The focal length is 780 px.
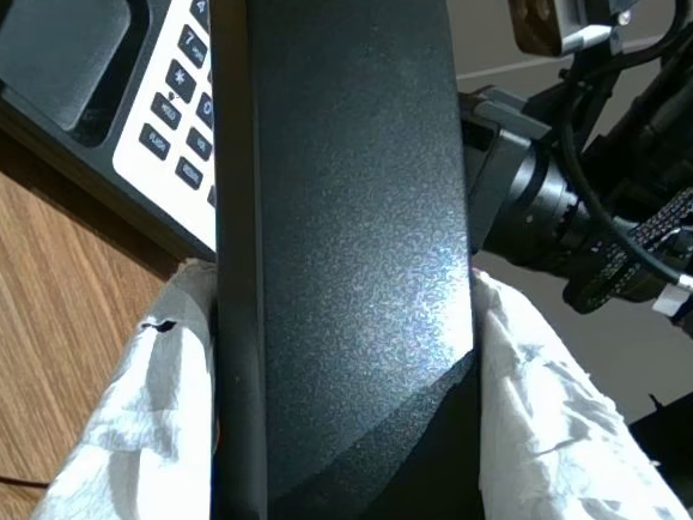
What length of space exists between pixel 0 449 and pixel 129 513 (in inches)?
8.18

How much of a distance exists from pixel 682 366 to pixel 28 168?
33.89 inches

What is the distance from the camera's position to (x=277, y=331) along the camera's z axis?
9.2 cm

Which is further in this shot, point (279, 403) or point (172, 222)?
point (172, 222)

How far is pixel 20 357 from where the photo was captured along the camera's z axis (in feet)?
0.86

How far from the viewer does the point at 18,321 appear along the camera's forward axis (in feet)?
0.86

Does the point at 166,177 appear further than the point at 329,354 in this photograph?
Yes

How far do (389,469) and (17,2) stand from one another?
198 millimetres

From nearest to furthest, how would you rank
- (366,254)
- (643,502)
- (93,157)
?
1. (643,502)
2. (366,254)
3. (93,157)

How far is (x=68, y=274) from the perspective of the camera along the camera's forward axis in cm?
27.6

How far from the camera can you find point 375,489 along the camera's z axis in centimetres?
9.1

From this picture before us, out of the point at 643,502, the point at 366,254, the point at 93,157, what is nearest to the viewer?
the point at 643,502

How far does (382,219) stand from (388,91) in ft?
0.06

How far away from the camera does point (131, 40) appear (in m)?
0.27

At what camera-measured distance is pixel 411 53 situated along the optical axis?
4.15 inches

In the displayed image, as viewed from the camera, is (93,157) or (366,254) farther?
(93,157)

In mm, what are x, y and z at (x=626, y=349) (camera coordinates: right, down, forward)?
(340, 111, 978)

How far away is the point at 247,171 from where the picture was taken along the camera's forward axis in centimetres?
9.7

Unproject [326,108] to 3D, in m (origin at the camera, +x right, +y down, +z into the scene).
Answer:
(-0.003, -0.019, 0.100)

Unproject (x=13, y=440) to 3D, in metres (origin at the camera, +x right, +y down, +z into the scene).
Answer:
(-0.113, 0.061, 0.253)

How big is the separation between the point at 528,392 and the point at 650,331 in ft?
3.14

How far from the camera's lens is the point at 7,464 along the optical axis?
0.25m
